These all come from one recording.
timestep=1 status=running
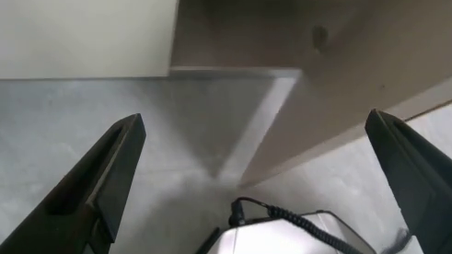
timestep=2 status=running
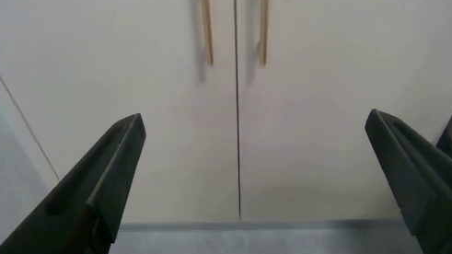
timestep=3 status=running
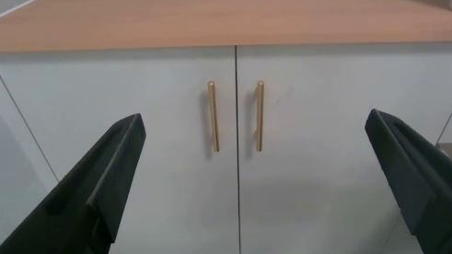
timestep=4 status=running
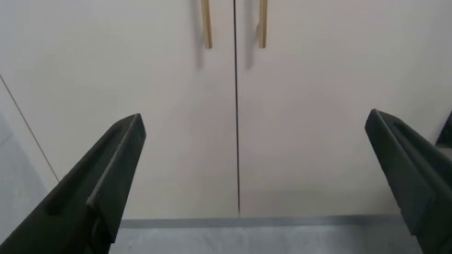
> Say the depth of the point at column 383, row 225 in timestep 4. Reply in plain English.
30.1 inches, roughly.
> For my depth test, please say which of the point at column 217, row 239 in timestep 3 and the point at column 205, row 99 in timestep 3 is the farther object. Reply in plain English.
The more distant is the point at column 217, row 239 in timestep 3.
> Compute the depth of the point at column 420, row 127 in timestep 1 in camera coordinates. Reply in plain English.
Somewhere near 40.4 inches.
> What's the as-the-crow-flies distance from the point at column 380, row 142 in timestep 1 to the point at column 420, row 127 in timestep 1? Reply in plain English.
42.9 inches
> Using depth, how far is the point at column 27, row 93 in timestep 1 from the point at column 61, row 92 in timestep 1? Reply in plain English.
Roughly 3.0 inches.
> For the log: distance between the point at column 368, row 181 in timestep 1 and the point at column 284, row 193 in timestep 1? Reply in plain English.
Approximately 11.0 inches.
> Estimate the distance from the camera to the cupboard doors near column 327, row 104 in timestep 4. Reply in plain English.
I'd say 19.3 inches.
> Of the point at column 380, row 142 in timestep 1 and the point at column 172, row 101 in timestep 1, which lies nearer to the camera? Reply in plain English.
The point at column 380, row 142 in timestep 1 is nearer.
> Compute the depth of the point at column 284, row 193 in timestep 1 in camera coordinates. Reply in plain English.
Roughly 33.0 inches.
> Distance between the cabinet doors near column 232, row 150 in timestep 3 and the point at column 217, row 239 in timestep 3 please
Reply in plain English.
The distance is about 11.3 inches.
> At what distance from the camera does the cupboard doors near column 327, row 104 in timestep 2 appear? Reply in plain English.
19.3 inches.
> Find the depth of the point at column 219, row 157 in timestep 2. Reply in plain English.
That's 22.0 inches.
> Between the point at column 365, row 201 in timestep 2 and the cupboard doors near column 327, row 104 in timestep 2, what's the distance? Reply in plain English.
Best guess: 11.1 inches.
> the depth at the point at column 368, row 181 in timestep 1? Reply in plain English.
Around 35.8 inches.
